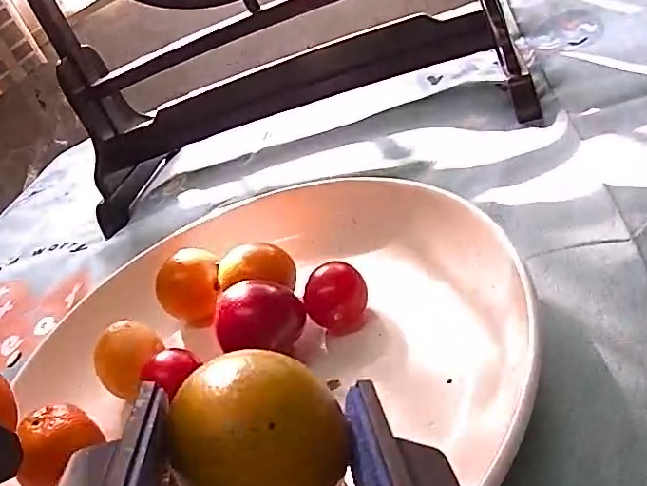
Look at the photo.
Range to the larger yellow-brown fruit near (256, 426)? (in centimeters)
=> 10.4
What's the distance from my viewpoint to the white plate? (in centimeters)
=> 22.1
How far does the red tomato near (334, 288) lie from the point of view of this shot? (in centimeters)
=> 25.0
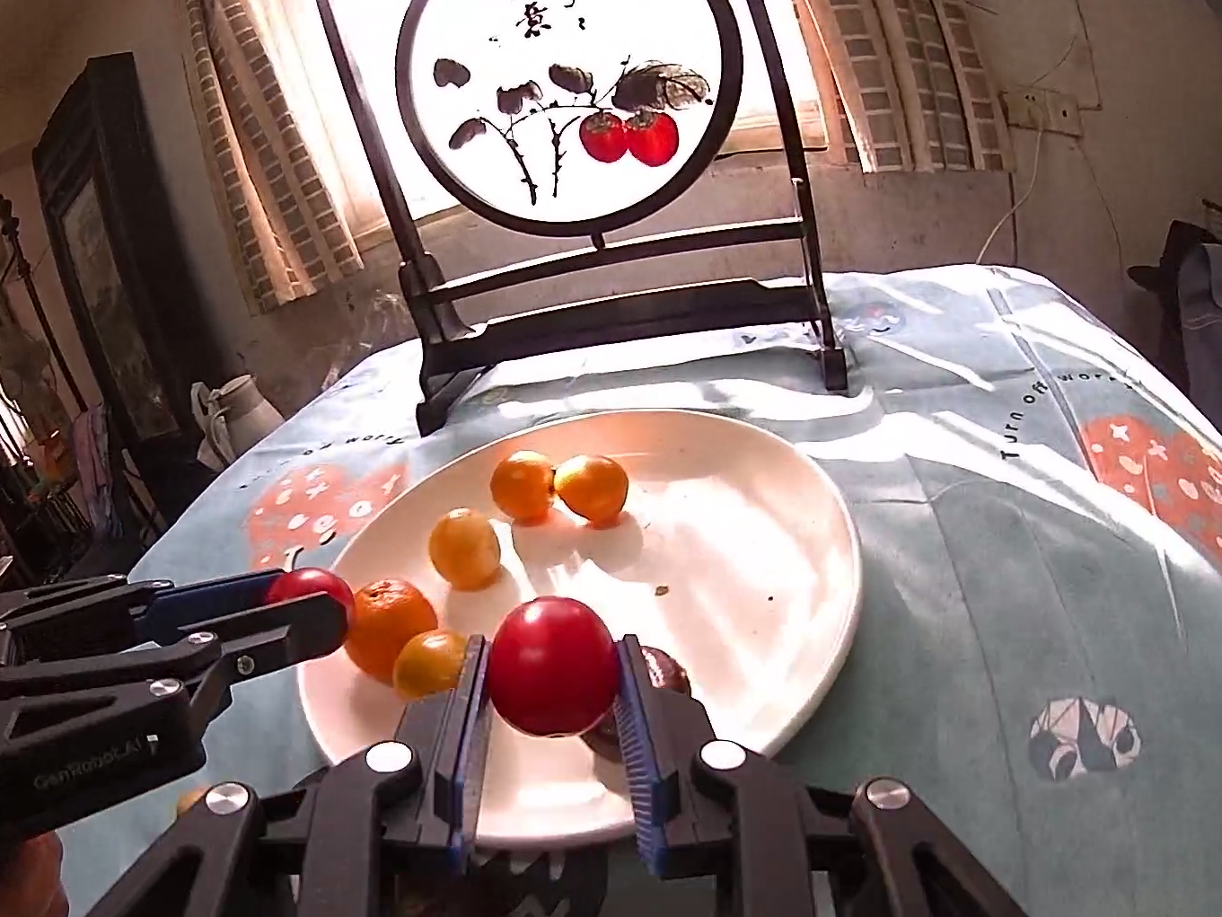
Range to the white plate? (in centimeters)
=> 26.6
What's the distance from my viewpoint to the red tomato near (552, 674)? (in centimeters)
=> 10.6
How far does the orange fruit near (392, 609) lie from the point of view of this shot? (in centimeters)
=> 23.0
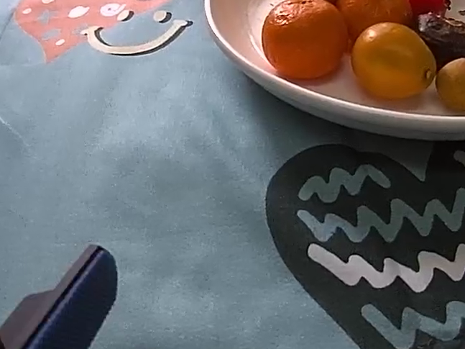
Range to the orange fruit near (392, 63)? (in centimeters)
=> 20.4
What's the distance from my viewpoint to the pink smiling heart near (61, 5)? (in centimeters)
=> 32.8
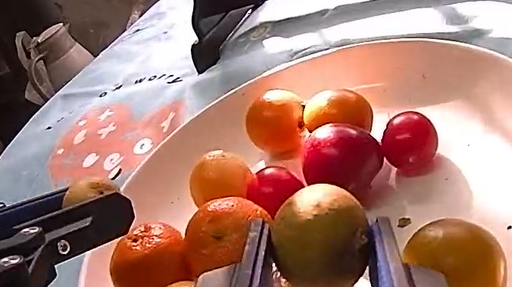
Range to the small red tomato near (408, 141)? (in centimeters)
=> 22.6
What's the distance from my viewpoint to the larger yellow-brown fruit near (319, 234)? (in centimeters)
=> 11.3
